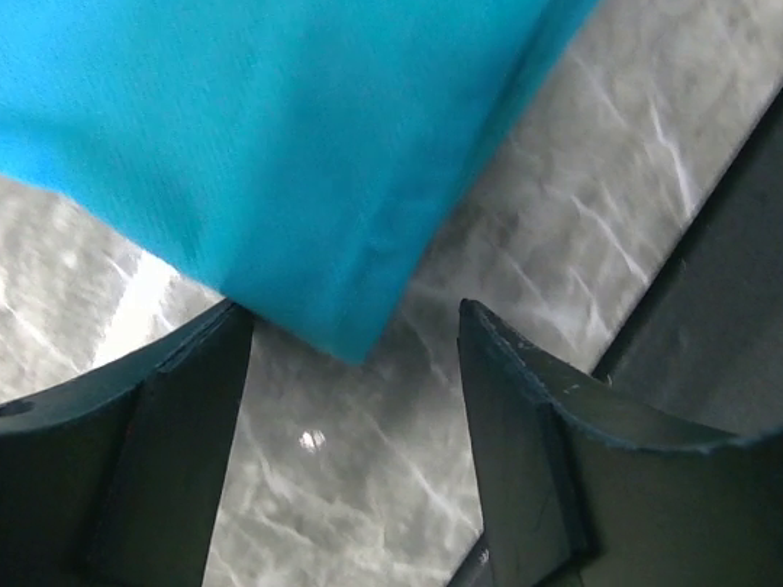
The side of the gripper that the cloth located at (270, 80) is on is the left.
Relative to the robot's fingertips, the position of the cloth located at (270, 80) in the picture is higher.
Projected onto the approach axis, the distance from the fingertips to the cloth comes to 0.03 metres.
